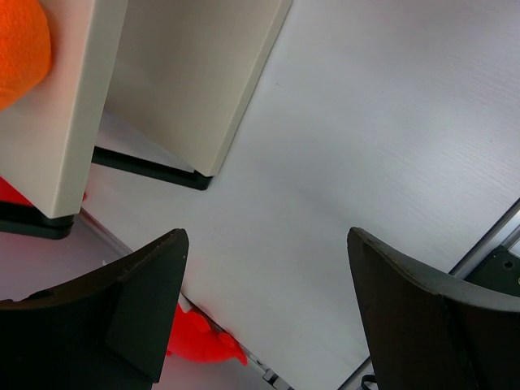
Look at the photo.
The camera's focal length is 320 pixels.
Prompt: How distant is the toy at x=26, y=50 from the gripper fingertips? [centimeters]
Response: 16.0 centimeters

